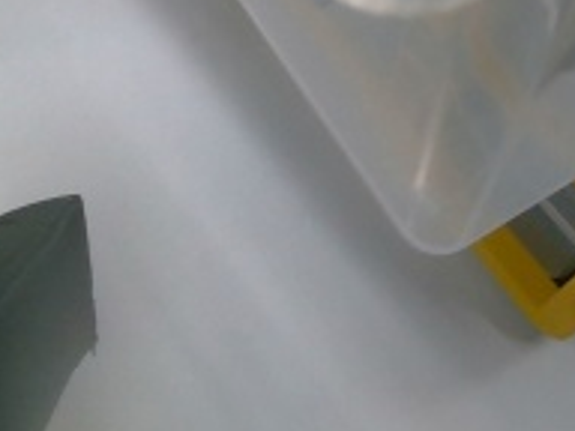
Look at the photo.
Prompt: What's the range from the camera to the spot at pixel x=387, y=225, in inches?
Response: 13.1 in

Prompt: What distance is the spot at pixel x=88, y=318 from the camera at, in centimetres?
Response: 9.4 cm

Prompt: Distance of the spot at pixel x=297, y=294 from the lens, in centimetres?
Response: 32.3 cm

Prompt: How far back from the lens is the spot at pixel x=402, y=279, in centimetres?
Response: 32.2 cm

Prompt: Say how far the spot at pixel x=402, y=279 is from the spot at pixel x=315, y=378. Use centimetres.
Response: 6.4 cm

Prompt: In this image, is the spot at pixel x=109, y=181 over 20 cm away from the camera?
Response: yep

